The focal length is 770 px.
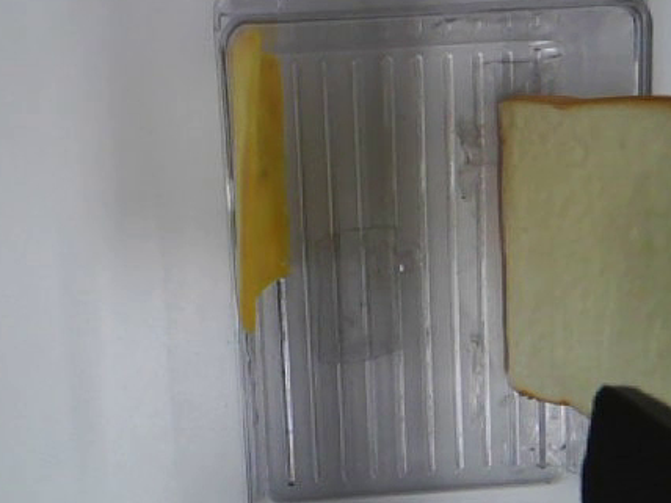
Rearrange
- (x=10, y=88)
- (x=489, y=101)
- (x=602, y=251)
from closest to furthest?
(x=602, y=251), (x=10, y=88), (x=489, y=101)

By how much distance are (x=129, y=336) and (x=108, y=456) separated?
0.048 meters

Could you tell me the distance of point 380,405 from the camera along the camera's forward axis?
304mm

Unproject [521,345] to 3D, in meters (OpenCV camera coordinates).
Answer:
(0.068, 0.034, 0.291)

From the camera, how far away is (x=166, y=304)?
0.288 metres

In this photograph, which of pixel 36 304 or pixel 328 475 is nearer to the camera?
pixel 36 304

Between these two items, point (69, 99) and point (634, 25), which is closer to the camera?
point (69, 99)

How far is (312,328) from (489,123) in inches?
4.02

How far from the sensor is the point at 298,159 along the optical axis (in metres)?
0.288

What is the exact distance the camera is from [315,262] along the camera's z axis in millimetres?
294

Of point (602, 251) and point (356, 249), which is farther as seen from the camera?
point (356, 249)

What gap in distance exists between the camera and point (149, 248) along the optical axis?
285mm

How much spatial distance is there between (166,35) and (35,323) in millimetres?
117

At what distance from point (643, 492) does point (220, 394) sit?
20.6 cm

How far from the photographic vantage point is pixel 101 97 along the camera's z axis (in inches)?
10.88

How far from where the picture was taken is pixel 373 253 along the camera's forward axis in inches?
11.65

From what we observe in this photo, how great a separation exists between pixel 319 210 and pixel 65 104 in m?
0.101

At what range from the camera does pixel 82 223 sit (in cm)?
28.1

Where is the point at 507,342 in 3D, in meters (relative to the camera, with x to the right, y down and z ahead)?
(0.065, 0.035, 0.302)

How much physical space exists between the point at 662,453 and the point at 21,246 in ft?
0.776

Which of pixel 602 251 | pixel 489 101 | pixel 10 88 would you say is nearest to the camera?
pixel 602 251

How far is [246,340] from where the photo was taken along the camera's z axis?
0.953 ft

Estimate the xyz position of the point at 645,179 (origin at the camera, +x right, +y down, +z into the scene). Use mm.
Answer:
(83, -20, 218)
